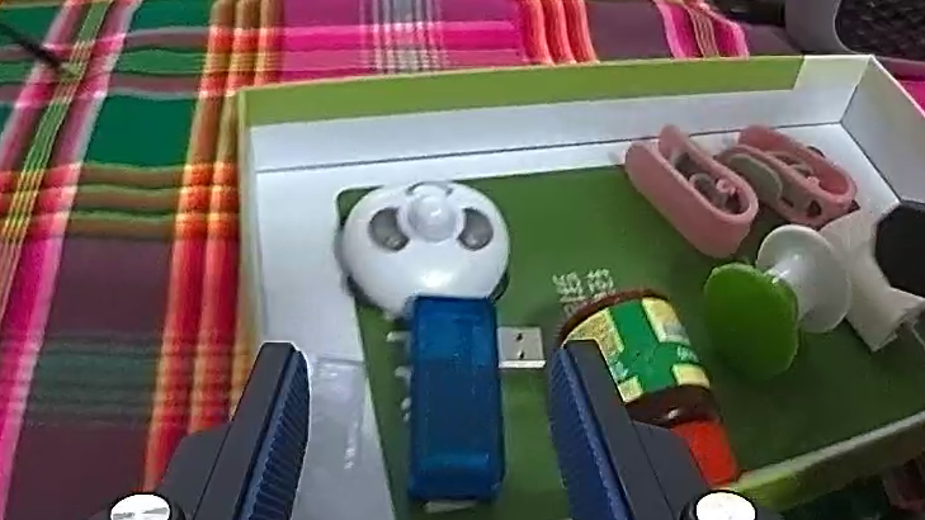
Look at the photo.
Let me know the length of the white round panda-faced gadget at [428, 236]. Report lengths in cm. Approx. 4.6 cm
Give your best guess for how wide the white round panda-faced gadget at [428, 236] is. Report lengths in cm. Approx. 3.1 cm
